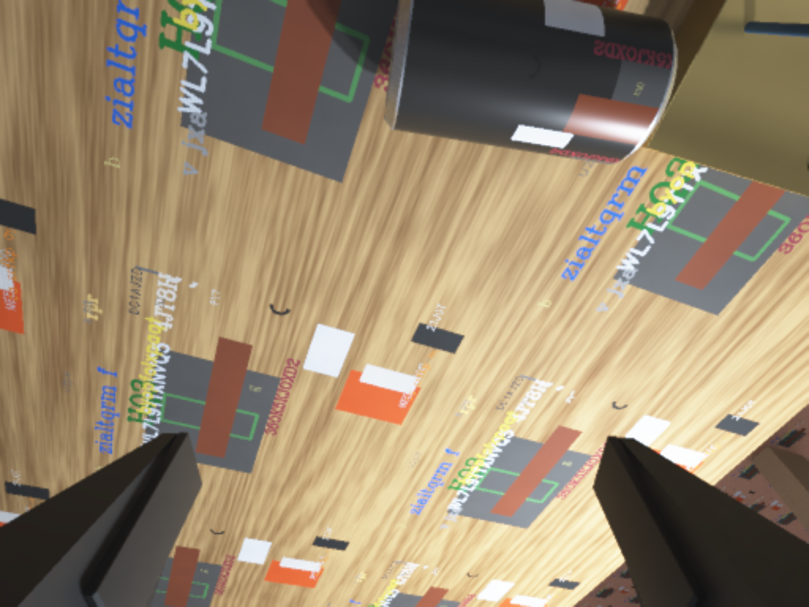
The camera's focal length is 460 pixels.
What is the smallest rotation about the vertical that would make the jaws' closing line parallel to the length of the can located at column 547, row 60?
approx. 8 deg

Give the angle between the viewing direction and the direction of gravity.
approx. 33 deg

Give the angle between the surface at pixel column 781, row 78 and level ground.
approx. 0 deg

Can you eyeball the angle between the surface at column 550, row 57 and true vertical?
approx. 71 deg

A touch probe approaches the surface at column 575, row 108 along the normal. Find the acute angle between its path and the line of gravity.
approx. 11 deg

